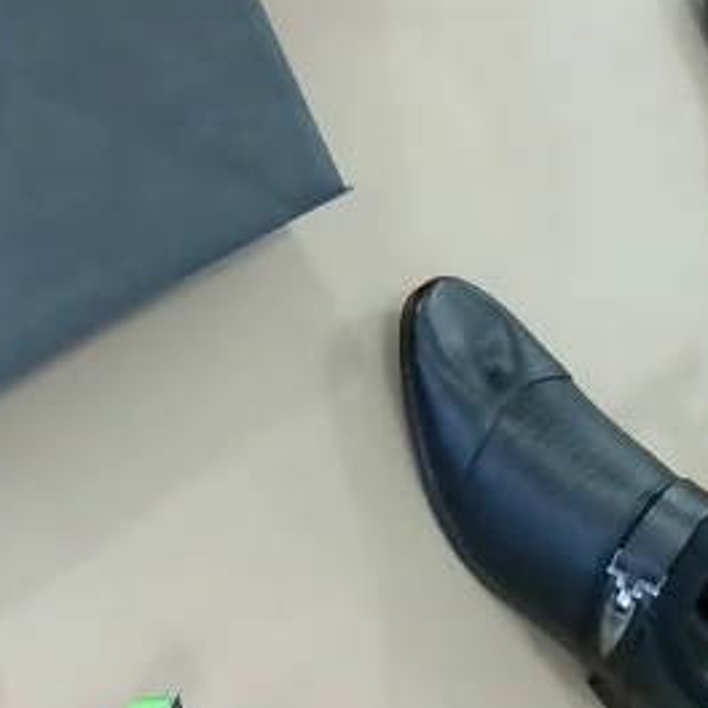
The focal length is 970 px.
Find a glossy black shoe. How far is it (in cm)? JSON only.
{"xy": [559, 510], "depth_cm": 41.3}
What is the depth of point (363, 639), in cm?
41.3
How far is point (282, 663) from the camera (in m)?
0.39
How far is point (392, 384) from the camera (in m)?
0.45
